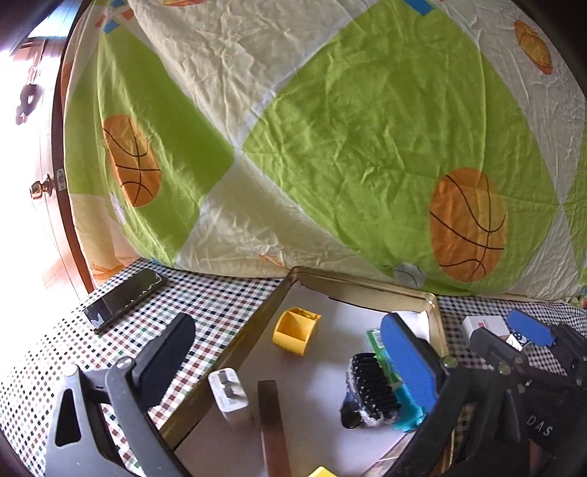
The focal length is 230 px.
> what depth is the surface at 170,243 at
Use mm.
318 mm
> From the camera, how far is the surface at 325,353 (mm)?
219 mm
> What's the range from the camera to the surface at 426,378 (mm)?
61 mm
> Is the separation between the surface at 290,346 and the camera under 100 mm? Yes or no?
No
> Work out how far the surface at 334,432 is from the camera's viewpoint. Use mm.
139 mm
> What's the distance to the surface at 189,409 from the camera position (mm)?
128 mm
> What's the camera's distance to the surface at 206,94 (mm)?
218 mm
